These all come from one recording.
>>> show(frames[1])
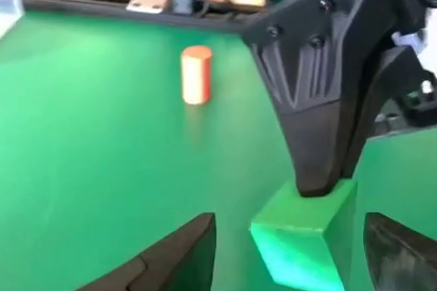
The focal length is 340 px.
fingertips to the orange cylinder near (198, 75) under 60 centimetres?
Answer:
Yes
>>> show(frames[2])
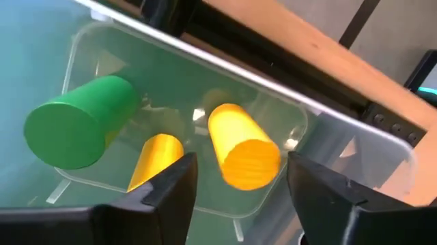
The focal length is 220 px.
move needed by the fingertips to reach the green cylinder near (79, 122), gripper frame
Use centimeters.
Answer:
6.8 centimetres left, 2.5 centimetres up and 1.4 centimetres back
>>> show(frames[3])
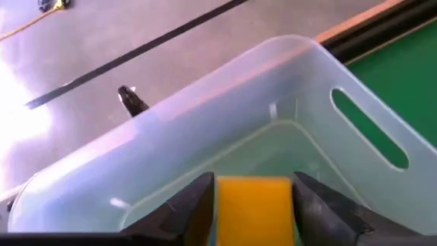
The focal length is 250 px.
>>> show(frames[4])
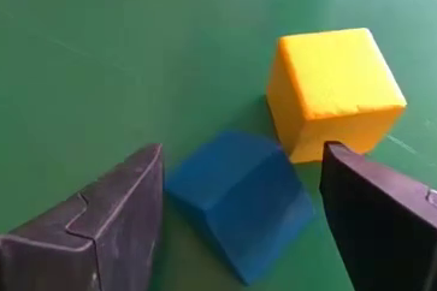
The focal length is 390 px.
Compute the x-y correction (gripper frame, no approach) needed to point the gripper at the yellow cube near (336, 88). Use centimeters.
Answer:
2.3 centimetres right and 1.9 centimetres up
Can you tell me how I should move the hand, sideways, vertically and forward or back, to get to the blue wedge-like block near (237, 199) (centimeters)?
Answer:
0.4 centimetres left, 0.6 centimetres down and 1.1 centimetres back
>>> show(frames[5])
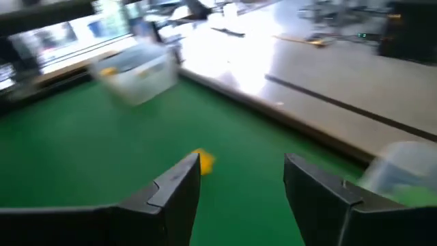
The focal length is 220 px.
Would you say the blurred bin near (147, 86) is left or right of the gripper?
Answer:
Left
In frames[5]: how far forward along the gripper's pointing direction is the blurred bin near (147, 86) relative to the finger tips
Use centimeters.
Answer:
38.8 centimetres
